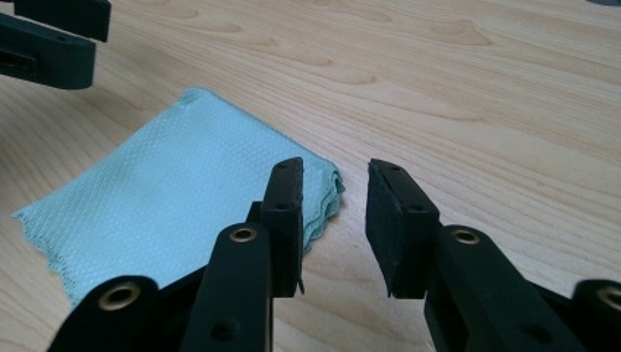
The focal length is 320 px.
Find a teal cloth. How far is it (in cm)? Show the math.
Pixel: (132, 222)
Opposite edges: (69, 296), (290, 139)
Span in pixels = √((290 − 69)² + (296 − 139)²) = 271 px
Actual span ≈ 12.8 cm
Distance = focal length × actual span / span in pixels = 320 × 12.8 / 271 = 15.1 cm
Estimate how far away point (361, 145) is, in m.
0.171
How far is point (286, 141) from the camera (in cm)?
17.1
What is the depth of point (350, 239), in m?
0.145
